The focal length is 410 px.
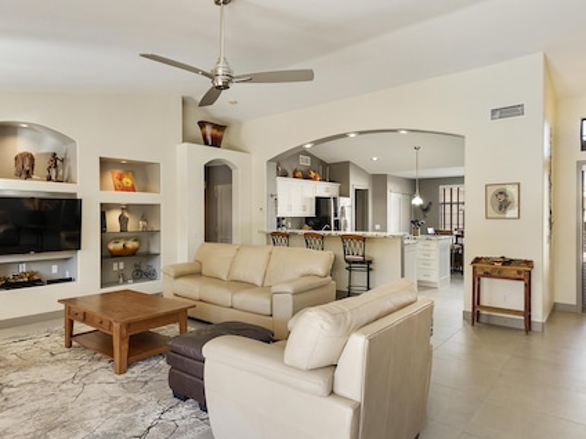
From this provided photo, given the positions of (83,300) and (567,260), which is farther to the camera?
(567,260)

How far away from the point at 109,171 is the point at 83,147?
0.74 metres

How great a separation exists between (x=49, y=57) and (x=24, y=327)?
3115 mm

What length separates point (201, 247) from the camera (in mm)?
5975

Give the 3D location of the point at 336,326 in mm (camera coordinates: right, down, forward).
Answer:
(184, 473, 1821)

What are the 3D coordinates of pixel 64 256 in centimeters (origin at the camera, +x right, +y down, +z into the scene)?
(-314, 50, 536)

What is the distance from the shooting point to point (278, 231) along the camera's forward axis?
285 inches

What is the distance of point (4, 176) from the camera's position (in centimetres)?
507

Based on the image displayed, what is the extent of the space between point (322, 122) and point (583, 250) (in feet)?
13.4

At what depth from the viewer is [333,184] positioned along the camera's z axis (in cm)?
1088

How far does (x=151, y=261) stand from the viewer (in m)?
6.52

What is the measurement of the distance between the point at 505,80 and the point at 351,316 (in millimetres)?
4408

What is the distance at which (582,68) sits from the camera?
522 centimetres

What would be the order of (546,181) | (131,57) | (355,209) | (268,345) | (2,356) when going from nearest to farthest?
(268,345) < (2,356) < (131,57) < (546,181) < (355,209)

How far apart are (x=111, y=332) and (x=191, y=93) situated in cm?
417

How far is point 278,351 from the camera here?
6.82ft

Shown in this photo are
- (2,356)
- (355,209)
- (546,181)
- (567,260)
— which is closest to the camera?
(2,356)

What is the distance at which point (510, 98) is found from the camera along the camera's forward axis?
5.13 meters

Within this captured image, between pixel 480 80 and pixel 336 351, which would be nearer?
pixel 336 351

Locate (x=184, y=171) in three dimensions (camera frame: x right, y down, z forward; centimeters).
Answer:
(-175, -75, 651)

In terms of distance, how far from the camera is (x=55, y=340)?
163 inches

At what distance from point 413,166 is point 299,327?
9647 millimetres

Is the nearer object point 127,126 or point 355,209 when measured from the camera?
point 127,126
